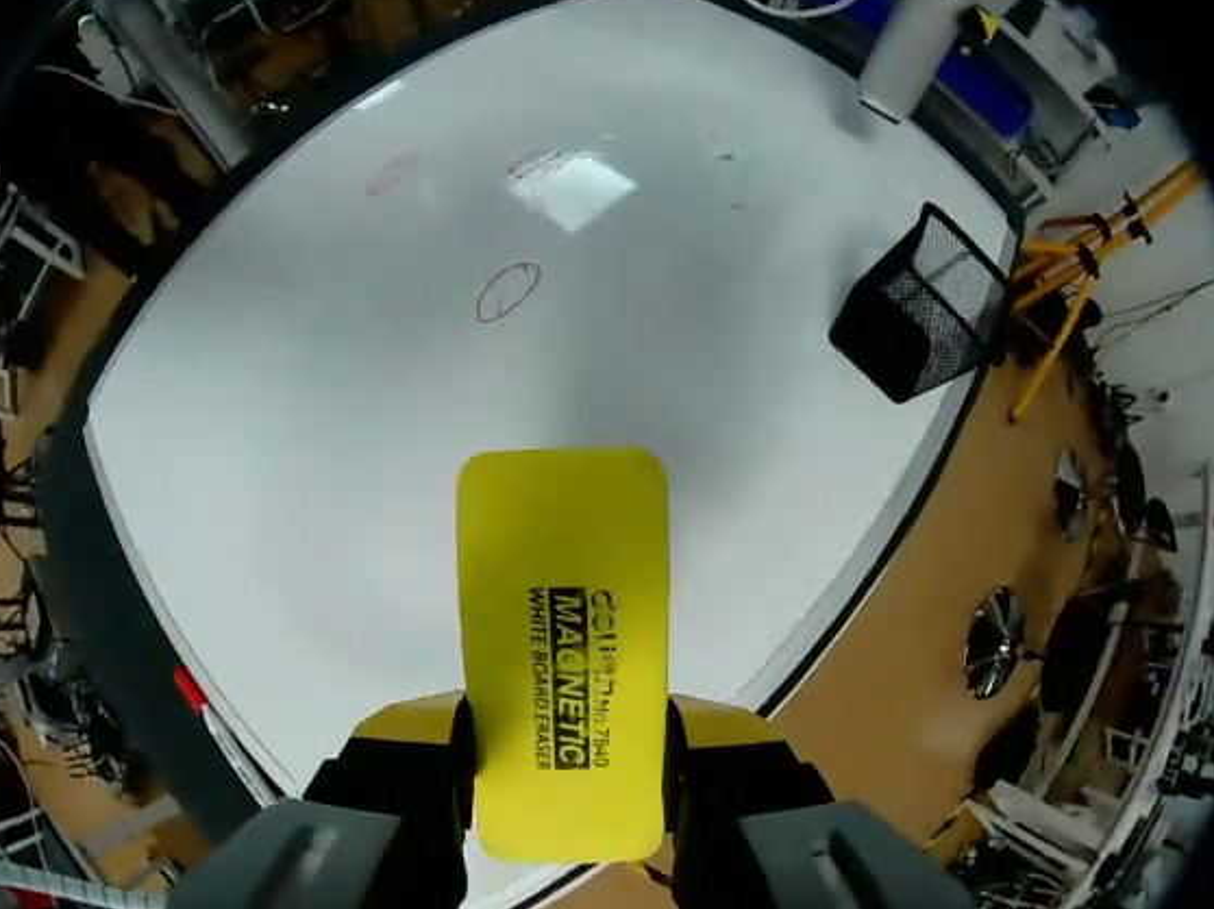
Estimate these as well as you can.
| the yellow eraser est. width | 0.043 m. |
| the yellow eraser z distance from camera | 0.095 m. |
